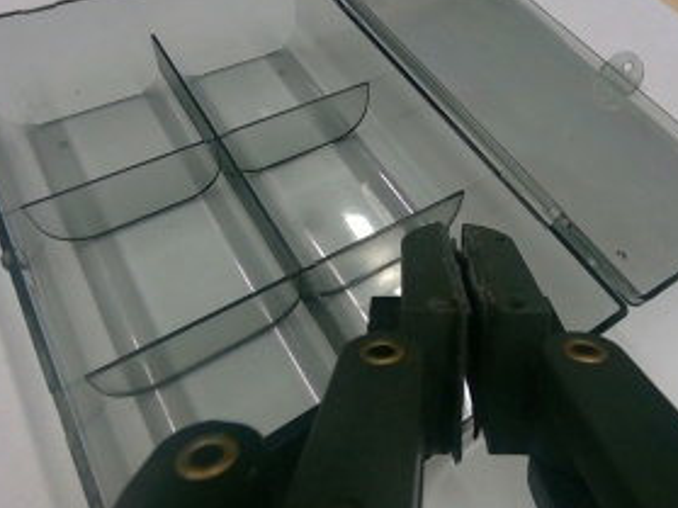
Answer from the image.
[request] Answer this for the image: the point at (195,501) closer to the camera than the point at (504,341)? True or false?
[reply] true
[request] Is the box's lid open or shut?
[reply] The lid is open.
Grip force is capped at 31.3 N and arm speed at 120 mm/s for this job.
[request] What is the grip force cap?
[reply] 31.3 N
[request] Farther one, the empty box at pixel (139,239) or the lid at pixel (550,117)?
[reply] lid
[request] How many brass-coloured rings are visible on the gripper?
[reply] Three brass-coloured rings are visible.
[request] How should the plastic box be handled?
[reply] Grip it gently by a sturdy outer wall, as thin clear plastic can crack and the dividers may bend.
